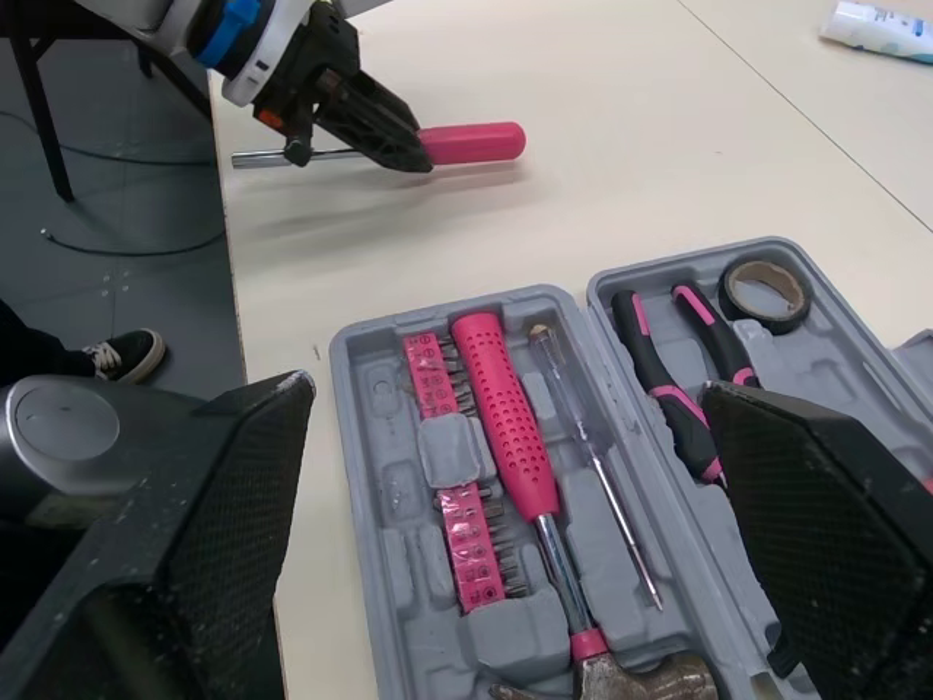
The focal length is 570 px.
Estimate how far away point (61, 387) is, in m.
0.342
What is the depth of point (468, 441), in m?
0.239
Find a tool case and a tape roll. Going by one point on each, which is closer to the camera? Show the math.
Tool case: pixel (435, 652), depth ~ 20.3 cm
Tape roll: pixel (744, 270), depth ~ 29.1 cm
Depths: 20.3 < 29.1
Answer: tool case
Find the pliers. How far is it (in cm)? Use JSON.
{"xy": [694, 445], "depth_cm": 23.7}
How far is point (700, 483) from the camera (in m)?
0.235
